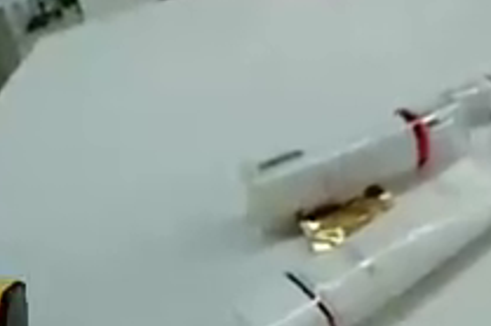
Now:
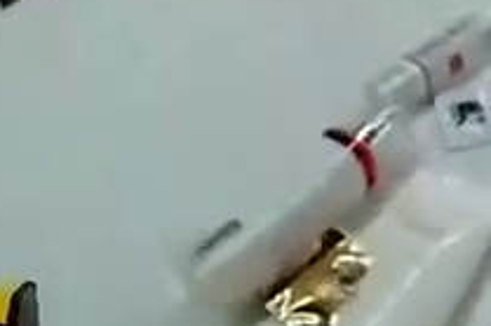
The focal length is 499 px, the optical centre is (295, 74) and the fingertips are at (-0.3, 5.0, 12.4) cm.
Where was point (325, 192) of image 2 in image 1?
[378, 150]
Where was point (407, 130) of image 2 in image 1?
[467, 132]
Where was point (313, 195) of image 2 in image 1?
[368, 149]
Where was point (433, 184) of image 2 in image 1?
[472, 169]
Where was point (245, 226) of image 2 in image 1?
[305, 156]
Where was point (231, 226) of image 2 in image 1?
[294, 154]
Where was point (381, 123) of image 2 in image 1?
[445, 115]
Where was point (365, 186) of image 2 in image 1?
[416, 162]
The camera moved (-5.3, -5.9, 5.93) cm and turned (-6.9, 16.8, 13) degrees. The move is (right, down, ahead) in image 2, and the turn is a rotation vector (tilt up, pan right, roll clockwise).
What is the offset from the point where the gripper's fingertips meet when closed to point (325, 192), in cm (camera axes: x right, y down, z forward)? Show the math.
In image 1: (378, 150)
Lens distortion: small
With the camera's turn undone = (378, 150) rotated by (6.9, -16.8, -13) degrees = (240, 85)
Shift in y = 85 - 192 = -107 px
Pixels from centre = 85 - 74 = 11 px
Depth = (focal length * move down - pixels from centre * move ahead) / shift = (499 * (-5.9) - 11 * 5.93) / (-107) = (-2944.1 - 65.23) / (-107) = -3009.33 / (-107) = 28.1 cm
Right of the camera ≈ 1.7 cm
Down from the camera ≈ 6.8 cm
From the fingertips = (right, down, depth) - fingertips = (1.7, 6.8, 28.1) - (-0.3, 5.0, 12.4) = (2.0, 1.8, 15.7) cm
If I closed now, would that point be between the fingertips? no
